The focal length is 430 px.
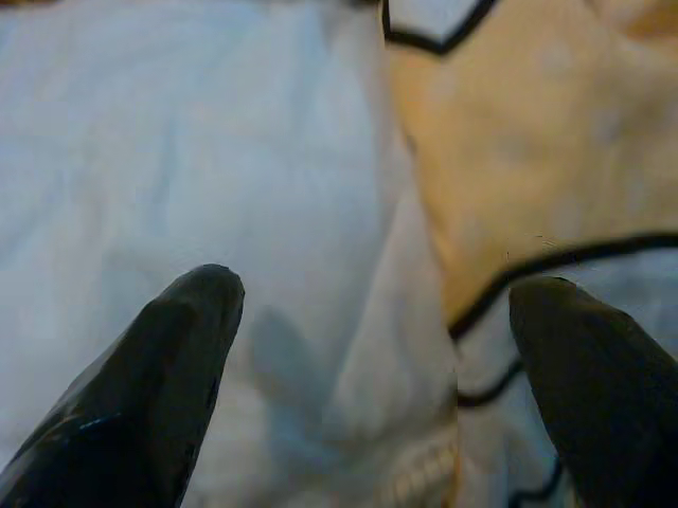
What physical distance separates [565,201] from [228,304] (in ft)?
0.32

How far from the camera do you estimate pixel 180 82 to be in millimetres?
150

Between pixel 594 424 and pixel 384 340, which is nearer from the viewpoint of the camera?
pixel 594 424

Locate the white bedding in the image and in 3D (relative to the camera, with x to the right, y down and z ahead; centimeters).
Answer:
(191,159), at (-4.8, -3.0, 13.4)

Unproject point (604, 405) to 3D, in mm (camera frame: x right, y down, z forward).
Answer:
(41, 24, 69)

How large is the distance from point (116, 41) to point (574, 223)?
0.18 m

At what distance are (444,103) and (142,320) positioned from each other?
0.10m

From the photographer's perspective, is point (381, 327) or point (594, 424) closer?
point (594, 424)

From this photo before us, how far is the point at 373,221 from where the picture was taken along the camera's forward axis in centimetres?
13.0

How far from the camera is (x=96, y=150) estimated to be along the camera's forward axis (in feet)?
0.46

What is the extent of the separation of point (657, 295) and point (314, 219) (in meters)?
0.11

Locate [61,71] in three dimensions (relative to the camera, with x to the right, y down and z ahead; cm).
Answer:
(-10.8, -7.1, 16.3)

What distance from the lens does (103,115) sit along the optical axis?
0.15m

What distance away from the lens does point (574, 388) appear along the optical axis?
76 millimetres

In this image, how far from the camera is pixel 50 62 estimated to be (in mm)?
167

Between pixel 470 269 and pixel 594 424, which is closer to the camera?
pixel 594 424

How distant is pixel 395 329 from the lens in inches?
5.10

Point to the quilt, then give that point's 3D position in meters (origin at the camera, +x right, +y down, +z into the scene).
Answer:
[540, 139], at (0.055, -0.033, 0.120)

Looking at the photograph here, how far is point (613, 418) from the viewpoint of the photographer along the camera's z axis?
66 mm
